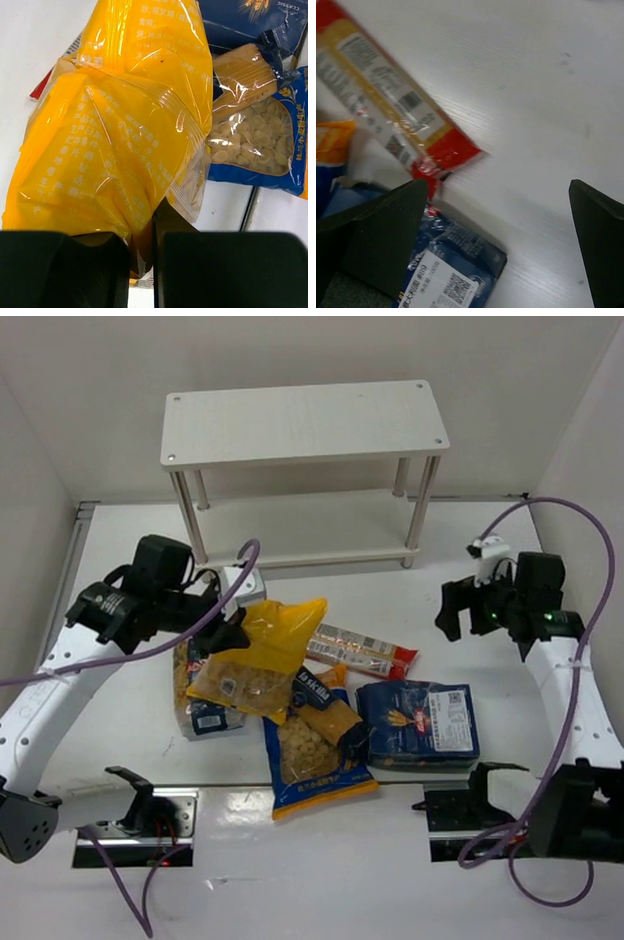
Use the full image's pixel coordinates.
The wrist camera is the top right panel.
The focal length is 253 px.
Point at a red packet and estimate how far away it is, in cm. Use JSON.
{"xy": [380, 109], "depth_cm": 30.0}
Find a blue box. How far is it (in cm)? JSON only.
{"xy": [450, 268], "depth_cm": 24.9}
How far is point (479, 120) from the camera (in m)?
0.316
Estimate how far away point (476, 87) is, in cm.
31.7
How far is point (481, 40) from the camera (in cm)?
31.8
